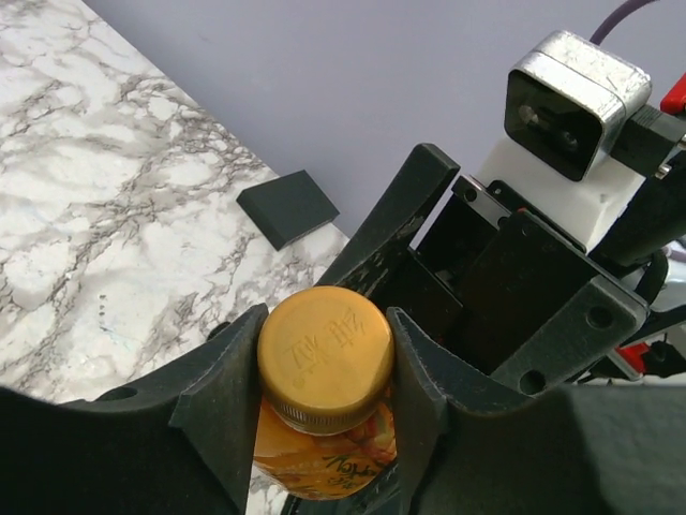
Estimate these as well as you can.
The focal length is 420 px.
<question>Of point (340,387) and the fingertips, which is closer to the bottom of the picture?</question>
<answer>Point (340,387).</answer>
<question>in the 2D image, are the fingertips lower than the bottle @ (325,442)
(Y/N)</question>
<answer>N.</answer>
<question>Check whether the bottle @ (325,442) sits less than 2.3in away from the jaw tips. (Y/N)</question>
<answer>Y.</answer>
